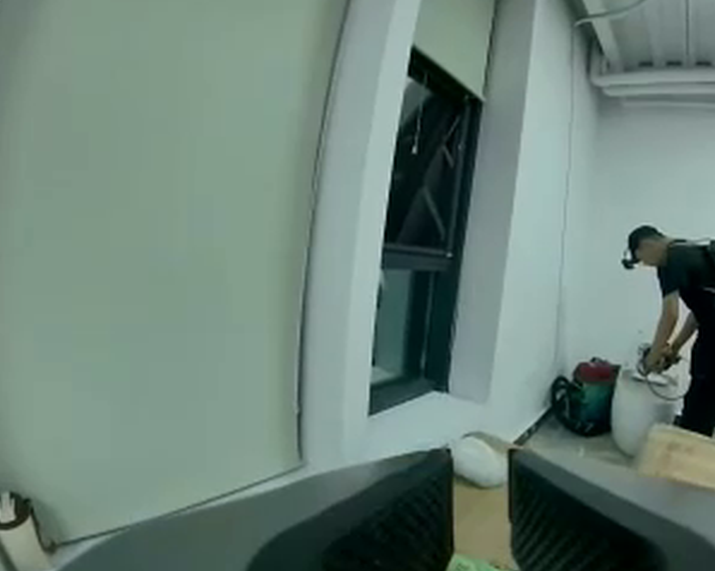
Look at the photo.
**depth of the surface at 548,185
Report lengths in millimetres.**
~1688mm

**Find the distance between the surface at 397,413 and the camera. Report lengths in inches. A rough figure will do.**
~58in

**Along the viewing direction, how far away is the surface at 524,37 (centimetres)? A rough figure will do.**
~137cm

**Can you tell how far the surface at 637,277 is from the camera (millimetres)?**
~2111mm

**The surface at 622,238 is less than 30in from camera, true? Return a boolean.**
false

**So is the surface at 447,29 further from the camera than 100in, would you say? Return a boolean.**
false

